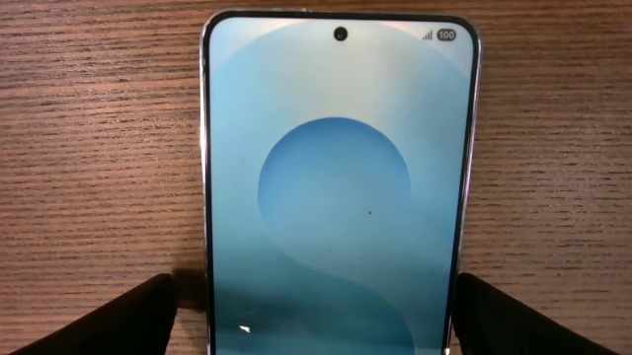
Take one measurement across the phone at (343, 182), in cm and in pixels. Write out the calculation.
Actual span ≈ 7.1 cm
Edges: (203, 182), (467, 182)
Span in pixels = 467 − 203 = 264 px
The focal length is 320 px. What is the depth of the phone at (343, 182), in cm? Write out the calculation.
Depth = focal length × actual span / span in pixels = 320 × 7.1 / 264 = 8.6 cm
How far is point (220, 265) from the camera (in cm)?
8.8
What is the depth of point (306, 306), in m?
0.090
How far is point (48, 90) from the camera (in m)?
0.092
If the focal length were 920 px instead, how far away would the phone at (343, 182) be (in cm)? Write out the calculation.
Depth = focal length × actual span / span in pixels = 920 × 7.1 / 264 = 24.7 cm
